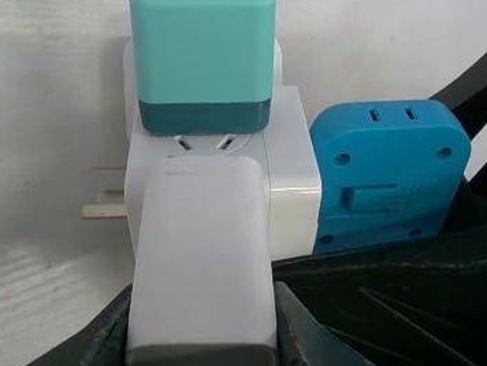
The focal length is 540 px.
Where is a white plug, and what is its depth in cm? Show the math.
Pixel: (201, 318)
Endpoints: (132, 301), (272, 301)
Apparent size = 272 - 132 = 140 px
True size ≈ 2.9 cm
Depth = focal length × true size / apparent size = 540 × 2.9 / 140 = 11.2 cm
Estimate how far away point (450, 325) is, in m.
0.174
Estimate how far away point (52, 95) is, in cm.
20.5
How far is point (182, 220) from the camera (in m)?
0.125
